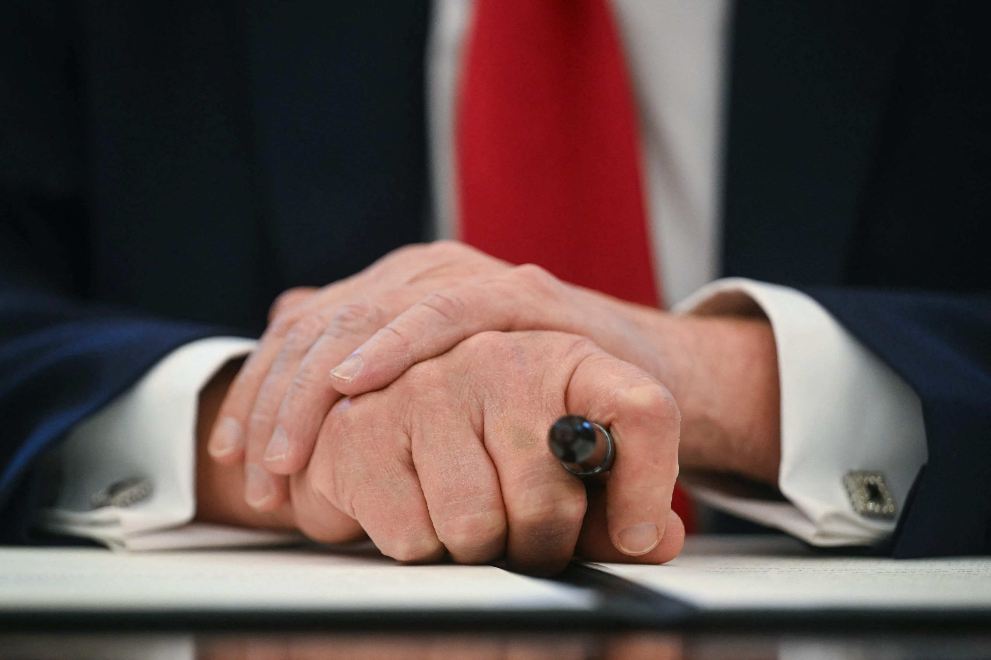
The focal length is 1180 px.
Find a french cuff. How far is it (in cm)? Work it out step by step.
Location: (825, 422)
Edges: (769, 284), (872, 543)
Apparent size = √((872 − 769)² + (543 − 284)²) = 279 px
Real size ≈ 8.2 cm
Distance from the camera = focal length × real size ÷ apparent size = 1180 × 8.2 ÷ 279 = 34.7 cm
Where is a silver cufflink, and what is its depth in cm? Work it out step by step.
Location: (123, 493)
Edges: (89, 502), (151, 486)
Apparent size = √((151 − 89)² + (502 − 486)²) = 64 px
Real size ≈ 1.9 cm
Distance from the camera = focal length × real size ÷ apparent size = 1180 × 1.9 ÷ 64 = 35.0 cm
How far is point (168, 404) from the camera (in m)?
0.358
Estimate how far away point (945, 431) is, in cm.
31.7
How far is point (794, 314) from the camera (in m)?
0.357
